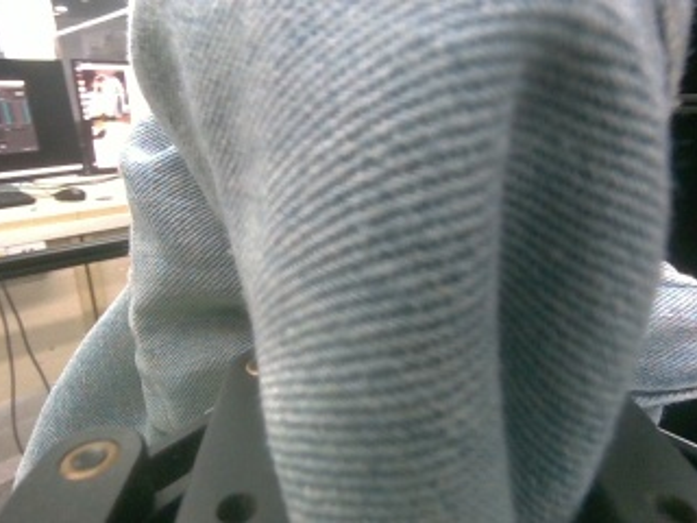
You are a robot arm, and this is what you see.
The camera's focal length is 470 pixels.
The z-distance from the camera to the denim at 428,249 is 5.0 cm.
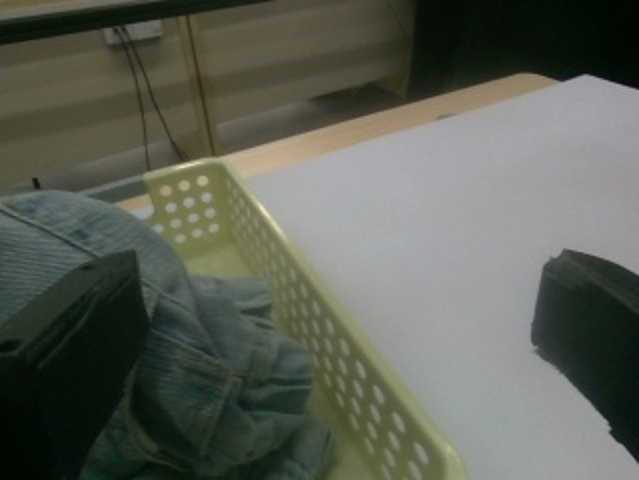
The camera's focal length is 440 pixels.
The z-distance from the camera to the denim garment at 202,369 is 16.0 cm.
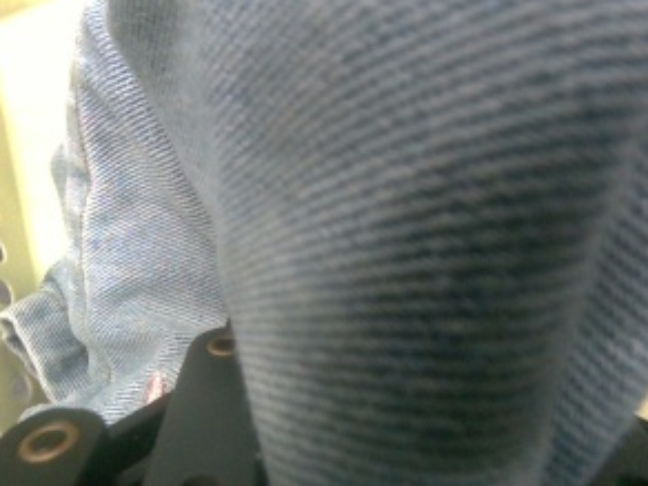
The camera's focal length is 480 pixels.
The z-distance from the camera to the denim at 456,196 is 4.8 cm.
